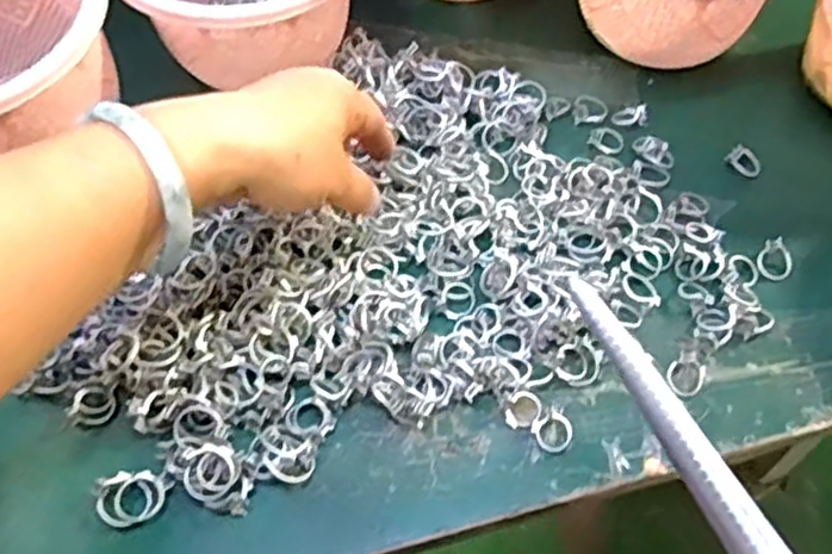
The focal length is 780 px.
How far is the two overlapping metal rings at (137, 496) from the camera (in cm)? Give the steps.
Opposite edges: (94, 493), (169, 493)
Physical size ≈ 3.4 cm
Size in pixels = 169 − 94 = 75 px
Depth = focal length × physical size / size in pixels = 780 × 3.4 / 75 = 35.4 cm
